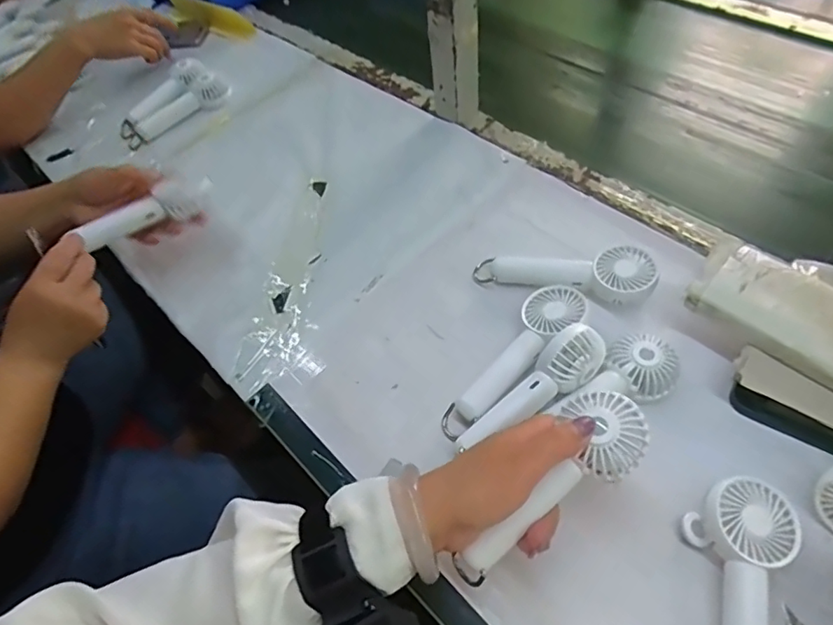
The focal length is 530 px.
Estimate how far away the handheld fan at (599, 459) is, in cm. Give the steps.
Edge pixels: (453, 562), (645, 418)
Physical span ≈ 15.5 cm
Span in the image = √((645 - 453)² + (562 - 418)²) = 240 px
Depth = focal length · physical span / span in the image = 530 · 15.5 / 240 = 34.2 cm
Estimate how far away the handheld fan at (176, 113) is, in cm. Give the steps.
Edge pixels: (129, 147), (225, 83)
Physical span ≈ 16.1 cm
Span in the image = √((225 - 129)² + (147 - 83)²) = 115 px
Depth = focal length · physical span / span in the image = 530 · 16.1 / 115 = 74.2 cm
